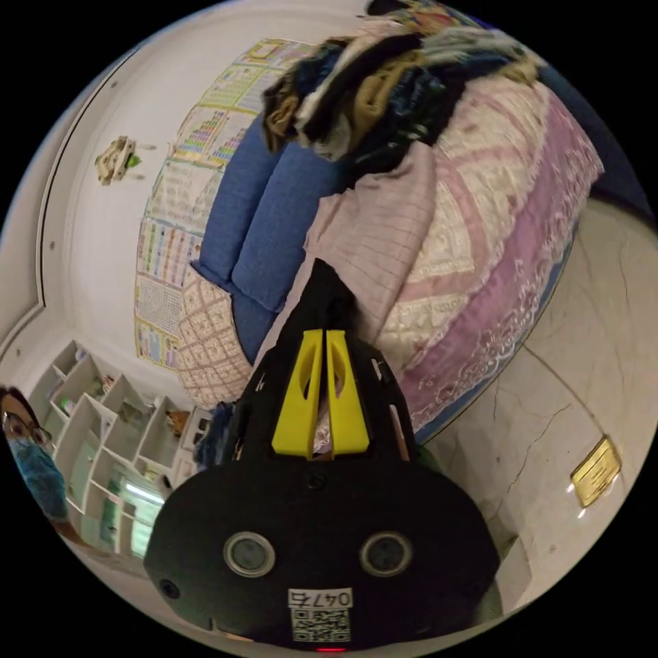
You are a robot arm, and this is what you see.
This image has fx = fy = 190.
Q1. If you measured from the camera, would the point at (474, 405) or the point at (395, 347) be closer? Reply in plain English.
A1. The point at (395, 347), it seems.

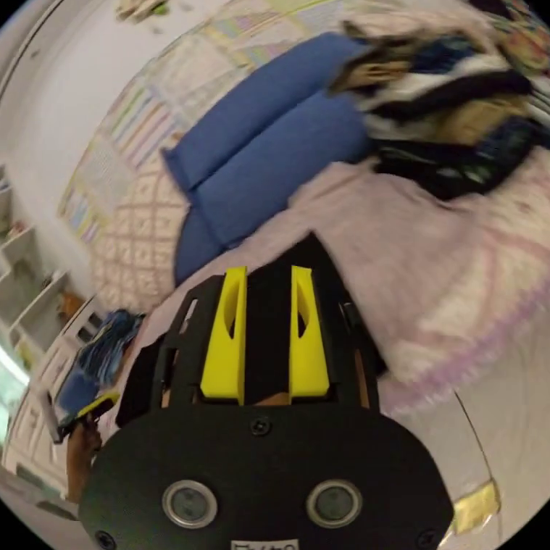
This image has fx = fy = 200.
Q2. If you measured from the camera, would the point at (248, 235) or the point at (351, 140) be closer? Reply in plain English.
A2. The point at (351, 140), it seems.

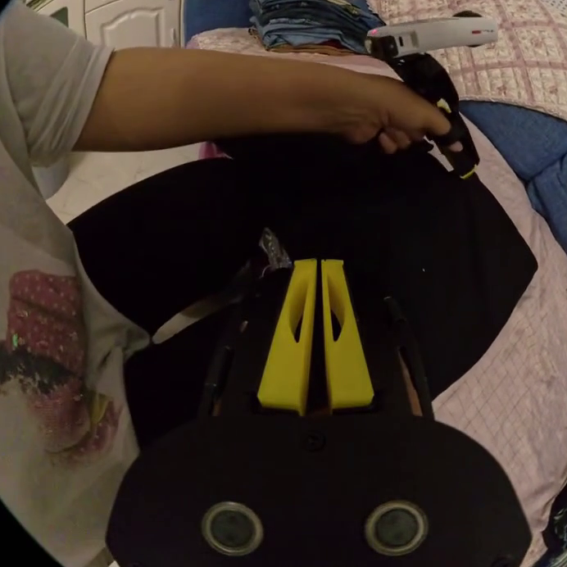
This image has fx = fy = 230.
Q3. If you measured from the camera, would the point at (352, 456) or the point at (216, 196) be closer? Reply in plain English.
A3. The point at (352, 456), it seems.

